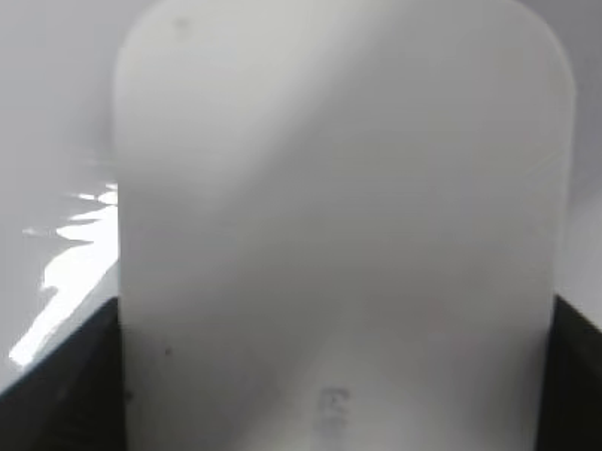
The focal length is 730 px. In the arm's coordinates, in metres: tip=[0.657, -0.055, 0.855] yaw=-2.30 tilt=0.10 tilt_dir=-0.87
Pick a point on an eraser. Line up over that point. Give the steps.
Eraser: at (340, 229)
Where the gripper would land: (328, 340)
Gap right in the image ≈ 0.001 m
Gap up in the image ≈ 0.025 m
Image right, in the arm's axes = (cos(yaw), sin(yaw)) = (cos(-2.30), sin(-2.30)) = (-0.666, -0.746)
Image up, in the arm's axes = (-sin(yaw), cos(yaw)) = (0.746, -0.666)
Move = gap right × image right + gap up × image up = 0.001 × (-0.666, -0.746) + 0.025 × (0.746, -0.666) = (0.018, -0.017) m
Goal = tip + move = (0.657, -0.055) + (0.018, -0.017) = (0.675, -0.072) m
Length of the move = √(0.018² + (-0.017)²) = 0.025 m
Lined up before moving (within 0.02 m)? 0.025 ≥ 0.02, so no
